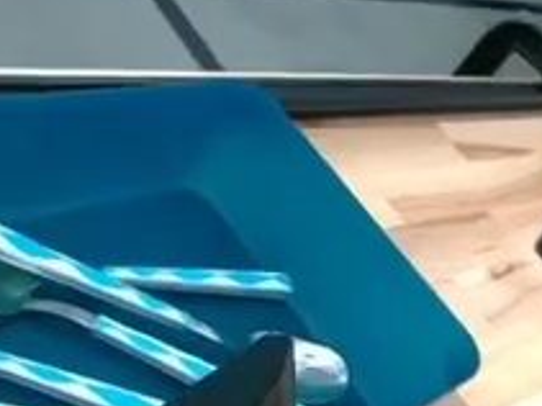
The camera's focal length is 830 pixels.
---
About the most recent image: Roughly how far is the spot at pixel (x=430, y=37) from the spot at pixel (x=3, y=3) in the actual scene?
The vector from the spot at pixel (x=430, y=37) to the spot at pixel (x=3, y=3) has a length of 158.2 centimeters.
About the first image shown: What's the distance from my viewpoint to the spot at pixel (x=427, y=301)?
The scene depth at the spot at pixel (x=427, y=301) is 37.3 centimeters.
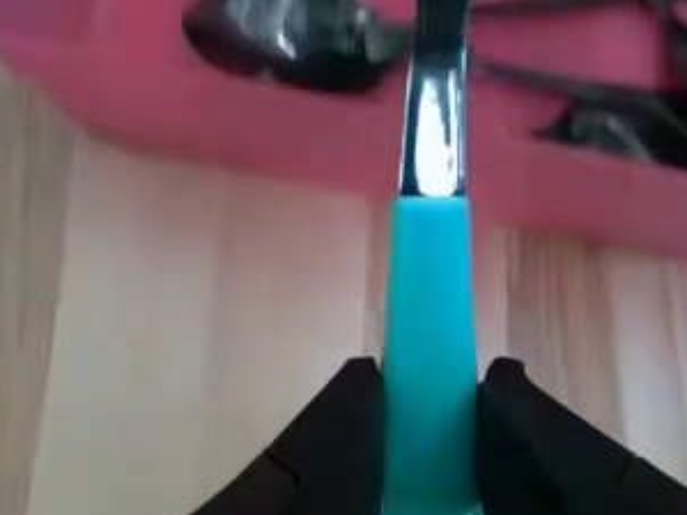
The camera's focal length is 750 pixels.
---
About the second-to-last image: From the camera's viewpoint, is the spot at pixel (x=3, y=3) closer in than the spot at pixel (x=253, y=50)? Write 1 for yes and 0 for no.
1
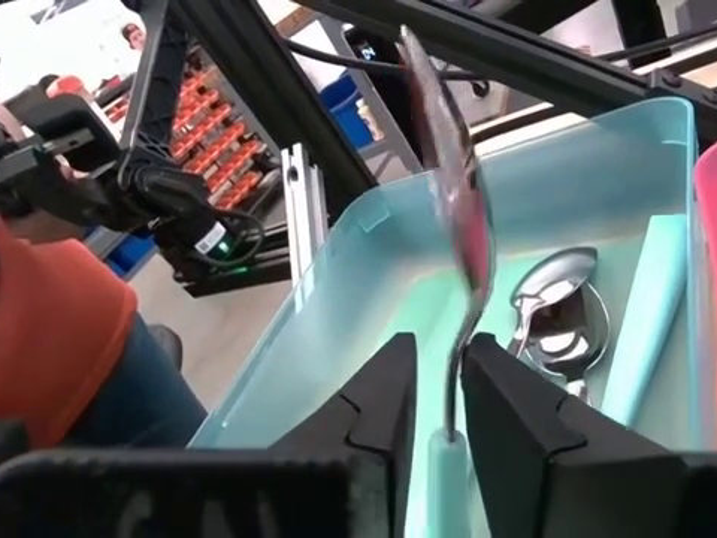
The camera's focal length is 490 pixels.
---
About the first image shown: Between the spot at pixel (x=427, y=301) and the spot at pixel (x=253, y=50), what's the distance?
The actual distance between the spot at pixel (x=427, y=301) and the spot at pixel (x=253, y=50) is close to 201.0 centimeters.
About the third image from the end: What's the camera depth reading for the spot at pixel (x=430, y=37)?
The distance from the camera to the spot at pixel (x=430, y=37) is 299.9 centimeters.
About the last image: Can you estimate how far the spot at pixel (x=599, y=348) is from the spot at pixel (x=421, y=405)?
The spot at pixel (x=599, y=348) lies at a distance from the spot at pixel (x=421, y=405) of about 8.7 centimeters.
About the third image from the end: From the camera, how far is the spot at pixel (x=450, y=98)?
From the lens, the spot at pixel (x=450, y=98) is about 66.4 centimeters away.
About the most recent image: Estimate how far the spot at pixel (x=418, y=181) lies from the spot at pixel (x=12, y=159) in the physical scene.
Going straight from the spot at pixel (x=12, y=159) to the spot at pixel (x=418, y=181) covers 27.8 centimeters.
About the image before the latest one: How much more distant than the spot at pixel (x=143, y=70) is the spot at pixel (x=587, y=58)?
The spot at pixel (x=587, y=58) is farther from the camera than the spot at pixel (x=143, y=70) by 7.9 centimeters.
